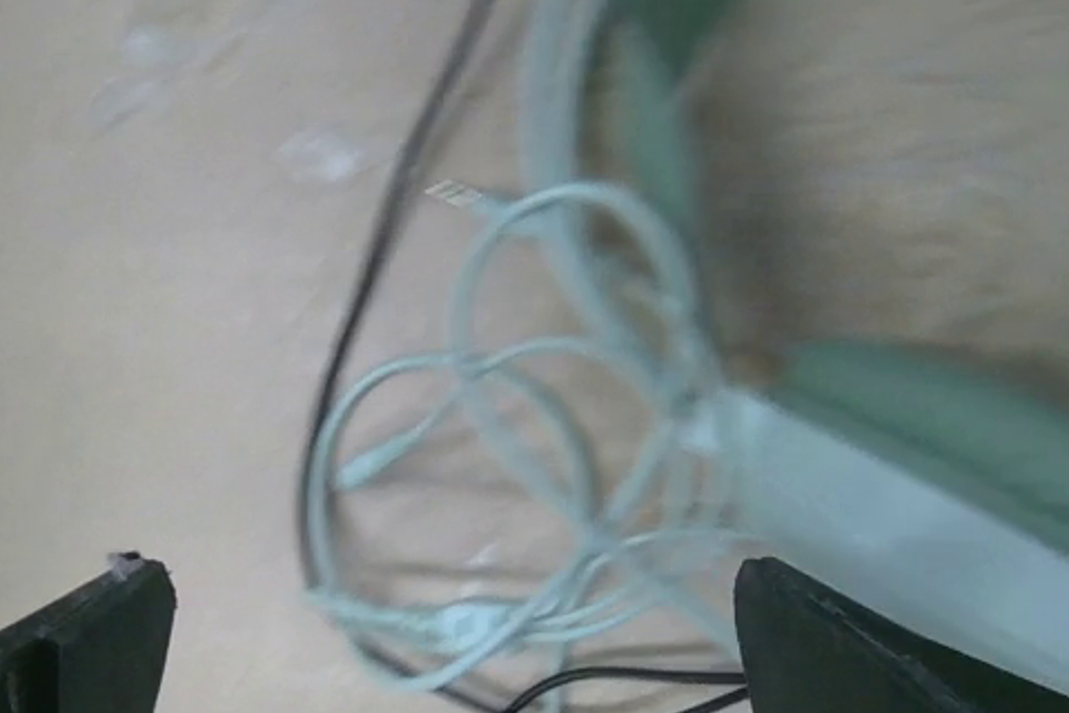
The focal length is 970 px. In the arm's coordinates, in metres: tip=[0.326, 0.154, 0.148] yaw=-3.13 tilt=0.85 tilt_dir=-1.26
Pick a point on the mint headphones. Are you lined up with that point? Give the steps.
Mint headphones: pixel (1036, 473)
Going straight down, the gripper lands at: (610, 489)
Error right in the picture ≈ 0.089 m
Error up in the picture ≈ 0.015 m
Picture right, in the arm's axes = (cos(yaw), sin(yaw)) = (cos(-3.13), sin(-3.13)) = (-1.000, -0.012)
Picture up, in the arm's axes = (-sin(yaw), cos(yaw)) = (0.012, -1.000)
Move = error right × picture right + error up × picture up = 0.089 × (-1.000, -0.012) + 0.015 × (0.012, -1.000) = (-0.089, -0.016) m
Goal = tip + move = (0.326, 0.154) + (-0.089, -0.016) = (0.237, 0.138) m
Distance to move = √((-0.089)² + (-0.016)²) = 0.090 m
Lined up (within 0.02 m)? 0.090 ≥ 0.02, so no
